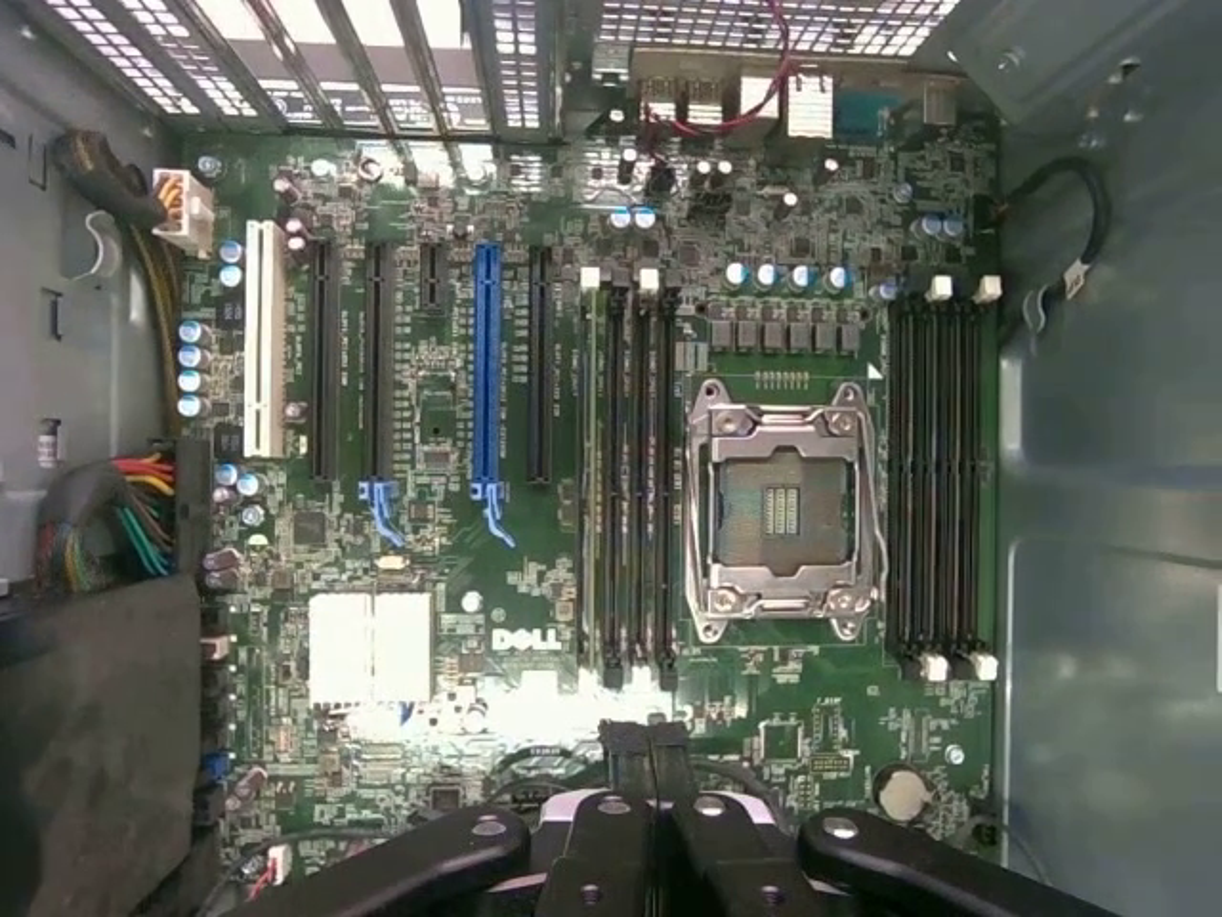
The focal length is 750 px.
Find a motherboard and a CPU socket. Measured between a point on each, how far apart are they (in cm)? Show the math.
Motherboard: at (562, 421), depth ≈ 29.5 cm
CPU socket: at (783, 530), depth ≈ 29.9 cm
Gap in the image plane ≈ 9.8 cm
Depth gap = 29.9 − 29.5 = 0.4 cm
Total distance = √(gap in the image plane² + depth gap²) = √(9.8² + 0.4²) = 9.8 cm
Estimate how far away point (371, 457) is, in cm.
28.4
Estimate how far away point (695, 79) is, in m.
0.280
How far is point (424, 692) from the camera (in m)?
0.283
